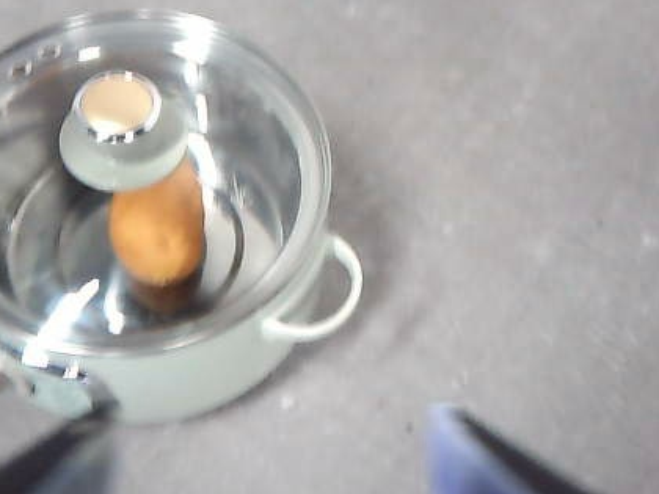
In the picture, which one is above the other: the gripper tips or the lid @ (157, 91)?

the lid @ (157, 91)

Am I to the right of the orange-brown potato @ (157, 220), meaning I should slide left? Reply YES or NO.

YES

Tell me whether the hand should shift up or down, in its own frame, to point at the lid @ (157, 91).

up

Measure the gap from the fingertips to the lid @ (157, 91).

0.279m

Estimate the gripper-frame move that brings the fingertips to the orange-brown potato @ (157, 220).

left by 0.073m / down by 0.051m / forward by 0.310m

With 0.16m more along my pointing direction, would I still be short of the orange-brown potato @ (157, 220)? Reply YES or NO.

YES

